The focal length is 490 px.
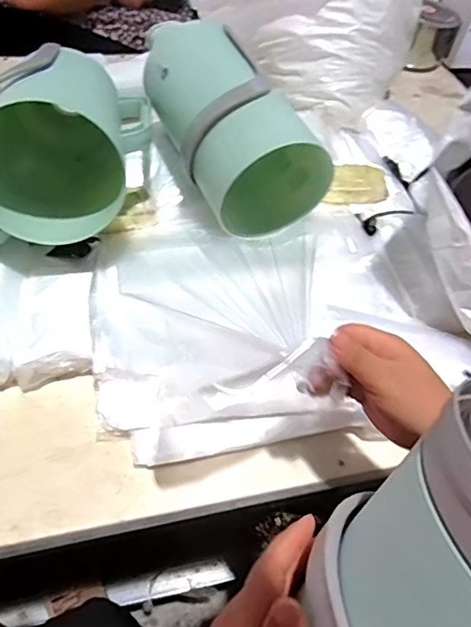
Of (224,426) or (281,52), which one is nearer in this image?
(224,426)

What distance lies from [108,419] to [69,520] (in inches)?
3.91

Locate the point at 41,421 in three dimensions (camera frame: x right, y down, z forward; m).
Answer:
(-0.207, 0.116, 0.520)

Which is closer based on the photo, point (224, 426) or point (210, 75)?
point (224, 426)

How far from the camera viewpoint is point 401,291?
631 millimetres

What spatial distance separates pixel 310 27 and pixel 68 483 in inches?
30.10

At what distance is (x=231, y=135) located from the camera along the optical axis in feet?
2.028

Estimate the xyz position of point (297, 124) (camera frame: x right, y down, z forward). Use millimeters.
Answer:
(76, -235, 604)

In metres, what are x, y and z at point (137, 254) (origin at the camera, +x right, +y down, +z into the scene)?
(-0.121, -0.073, 0.601)

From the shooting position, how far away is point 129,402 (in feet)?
1.666

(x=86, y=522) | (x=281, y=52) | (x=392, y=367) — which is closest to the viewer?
(x=392, y=367)

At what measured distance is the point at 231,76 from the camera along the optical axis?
0.619 meters

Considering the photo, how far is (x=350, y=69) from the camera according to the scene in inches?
32.09

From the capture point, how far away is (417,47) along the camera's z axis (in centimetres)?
112.1

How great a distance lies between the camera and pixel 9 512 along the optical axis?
1.507 feet

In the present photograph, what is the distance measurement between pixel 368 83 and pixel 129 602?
3.163 feet

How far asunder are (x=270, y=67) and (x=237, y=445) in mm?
667

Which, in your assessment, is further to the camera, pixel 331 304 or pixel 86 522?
pixel 331 304

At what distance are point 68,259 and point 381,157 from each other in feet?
1.737

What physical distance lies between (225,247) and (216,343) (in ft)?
0.634

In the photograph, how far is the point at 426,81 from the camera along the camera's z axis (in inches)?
43.17

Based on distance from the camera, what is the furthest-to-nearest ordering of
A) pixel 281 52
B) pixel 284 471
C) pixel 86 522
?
pixel 281 52
pixel 284 471
pixel 86 522

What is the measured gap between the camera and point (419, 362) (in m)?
0.373
